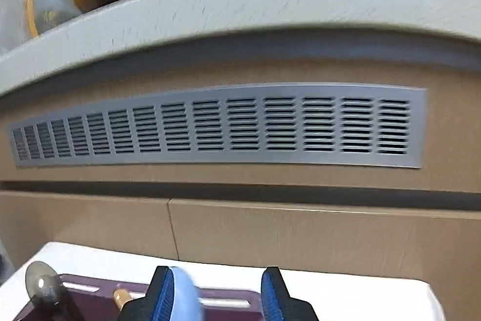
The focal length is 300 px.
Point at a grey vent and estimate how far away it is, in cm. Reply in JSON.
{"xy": [218, 129], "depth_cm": 30.6}
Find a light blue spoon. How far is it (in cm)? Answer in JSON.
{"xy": [186, 320], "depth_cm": 18.5}
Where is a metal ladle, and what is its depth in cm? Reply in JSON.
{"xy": [42, 282], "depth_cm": 20.4}
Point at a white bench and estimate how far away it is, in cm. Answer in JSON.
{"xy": [365, 306], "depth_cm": 28.4}
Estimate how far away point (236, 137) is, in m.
0.303
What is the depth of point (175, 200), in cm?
37.1
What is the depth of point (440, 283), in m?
0.289
